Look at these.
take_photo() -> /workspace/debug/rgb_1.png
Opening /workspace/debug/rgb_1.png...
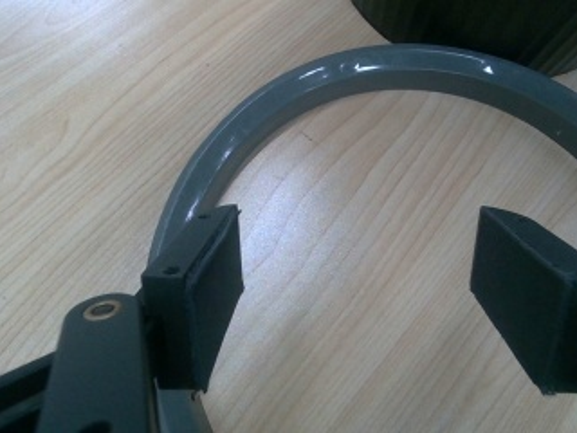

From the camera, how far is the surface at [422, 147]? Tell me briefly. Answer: 20.3 centimeters.
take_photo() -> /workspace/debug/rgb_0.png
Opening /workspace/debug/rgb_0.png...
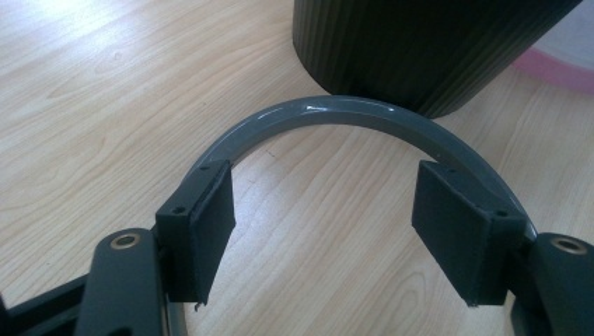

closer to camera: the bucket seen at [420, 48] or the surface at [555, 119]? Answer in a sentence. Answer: The bucket seen at [420, 48] is closest.
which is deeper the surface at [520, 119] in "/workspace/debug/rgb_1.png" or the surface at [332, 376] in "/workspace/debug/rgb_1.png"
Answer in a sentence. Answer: The surface at [520, 119] in "/workspace/debug/rgb_1.png" is further away.
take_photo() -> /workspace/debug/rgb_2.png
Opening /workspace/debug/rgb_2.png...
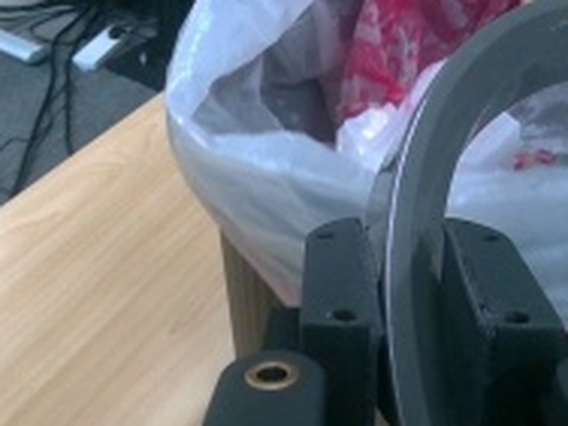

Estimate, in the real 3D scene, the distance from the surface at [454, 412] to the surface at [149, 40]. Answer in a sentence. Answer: My estimate is 203.8 centimeters.
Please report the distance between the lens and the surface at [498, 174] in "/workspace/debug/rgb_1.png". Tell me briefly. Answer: Depth: 19.7 centimeters.
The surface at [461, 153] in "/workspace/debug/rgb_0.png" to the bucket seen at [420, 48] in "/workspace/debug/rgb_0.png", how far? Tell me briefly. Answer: Roughly 9.0 centimeters in a straight line.
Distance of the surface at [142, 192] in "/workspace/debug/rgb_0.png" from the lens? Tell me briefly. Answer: Maybe 21.0 centimeters.
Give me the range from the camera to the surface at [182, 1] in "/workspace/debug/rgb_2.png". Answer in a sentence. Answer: It's 182.1 centimeters away.
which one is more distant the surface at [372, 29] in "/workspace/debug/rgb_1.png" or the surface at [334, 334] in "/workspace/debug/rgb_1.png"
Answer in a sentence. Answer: The surface at [372, 29] in "/workspace/debug/rgb_1.png" is deeper.
